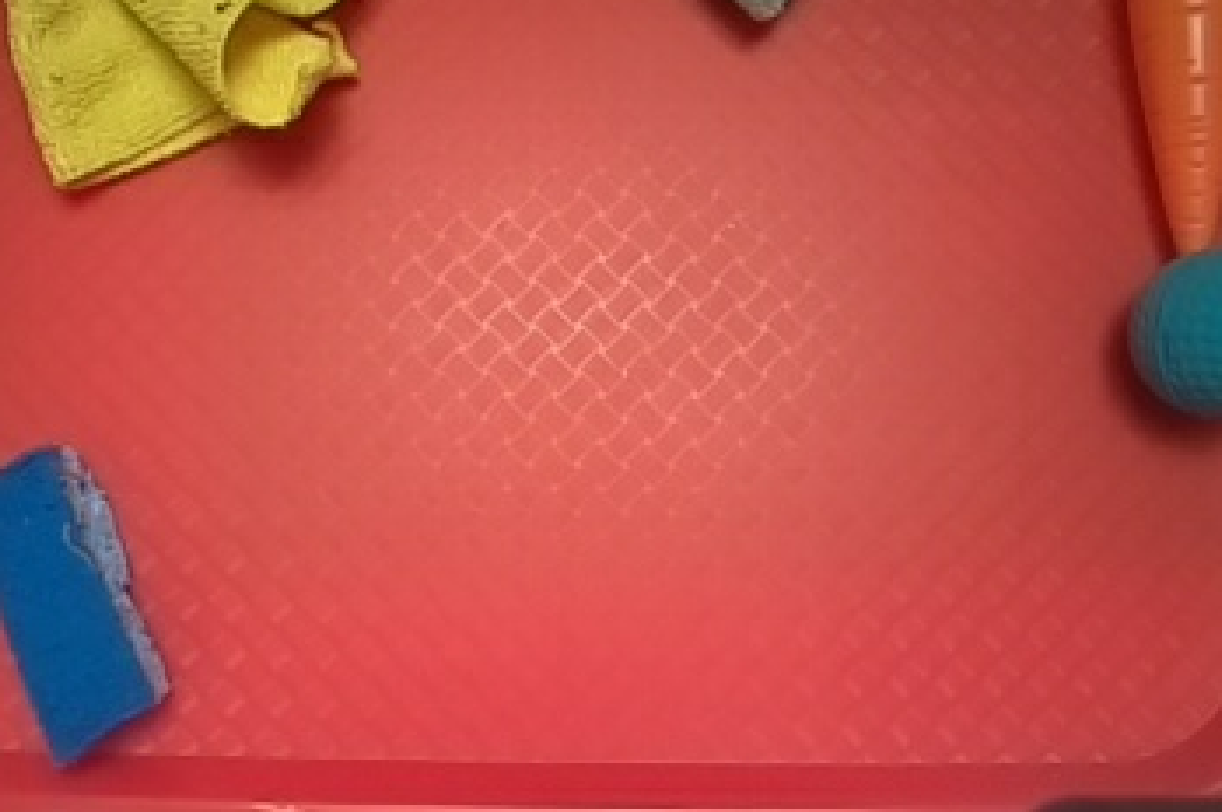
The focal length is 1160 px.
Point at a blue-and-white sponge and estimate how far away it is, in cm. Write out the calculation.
Location: (71, 600)
Opposite edges: (21, 459), (112, 731)
Span in pixels = √((112 - 21)² + (731 - 459)²) = 287 px
Physical span ≈ 7.1 cm
Distance = focal length × physical span / span in pixels = 1160 × 7.1 / 287 = 28.7 cm
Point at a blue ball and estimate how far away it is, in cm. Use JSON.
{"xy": [1220, 330], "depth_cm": 27.1}
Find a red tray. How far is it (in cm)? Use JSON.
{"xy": [561, 764], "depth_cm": 29.0}
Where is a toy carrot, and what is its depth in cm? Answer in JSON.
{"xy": [1185, 19], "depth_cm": 28.5}
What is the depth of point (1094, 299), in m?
0.30
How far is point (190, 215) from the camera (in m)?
0.30
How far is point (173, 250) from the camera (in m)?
0.30
